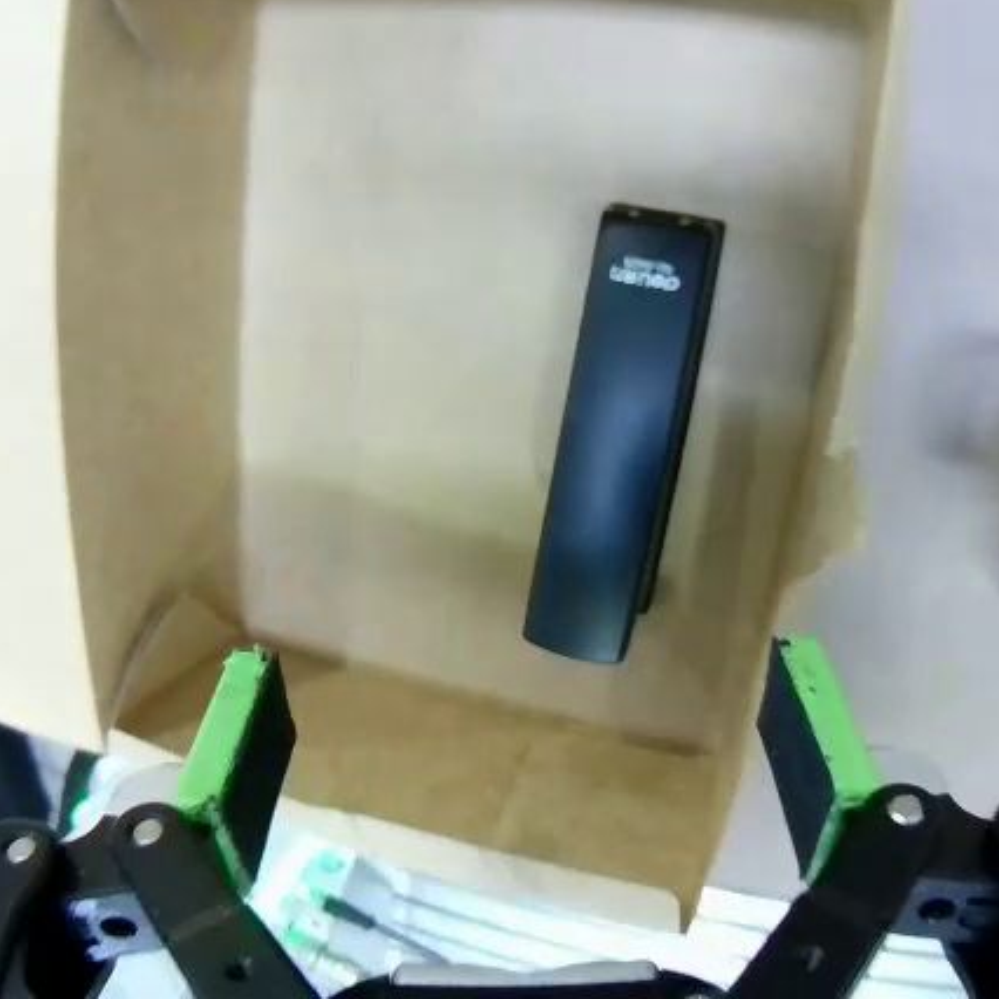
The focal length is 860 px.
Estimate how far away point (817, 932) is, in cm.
7.3
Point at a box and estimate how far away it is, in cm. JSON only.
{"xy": [162, 463], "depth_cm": 24.8}
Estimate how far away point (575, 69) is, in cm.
21.9
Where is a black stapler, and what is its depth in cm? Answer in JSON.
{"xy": [624, 439], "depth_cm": 21.0}
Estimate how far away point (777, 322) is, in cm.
22.4
